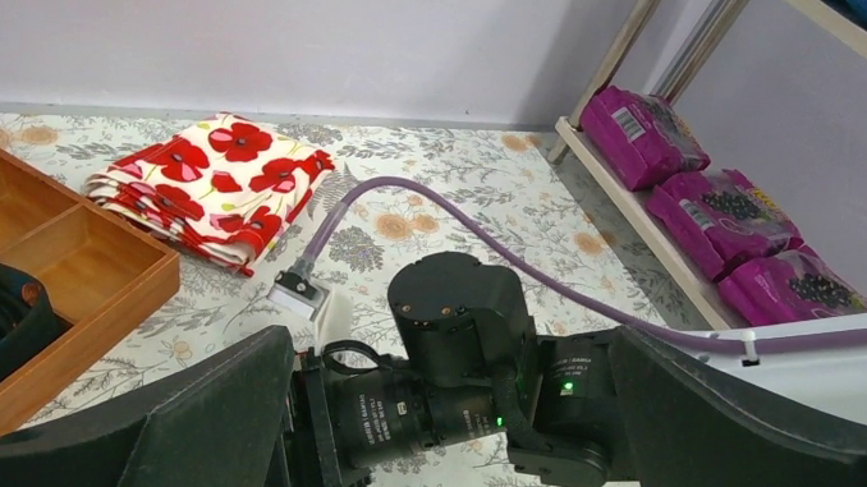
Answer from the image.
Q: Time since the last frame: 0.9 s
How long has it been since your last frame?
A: It has been 0.9 seconds since my last frame.
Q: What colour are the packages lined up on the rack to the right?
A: The packages are purple.
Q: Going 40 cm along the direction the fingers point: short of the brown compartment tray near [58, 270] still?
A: No
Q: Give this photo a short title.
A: Robot arm over a floral tabletop
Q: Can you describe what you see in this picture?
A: A black robot arm with a cable is over a floral-patterned surface, with a folded poppy-print cloth and a wooden compartment box on the left and packages on a rack to the right.
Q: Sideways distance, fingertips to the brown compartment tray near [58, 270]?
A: Left: 32.2 cm
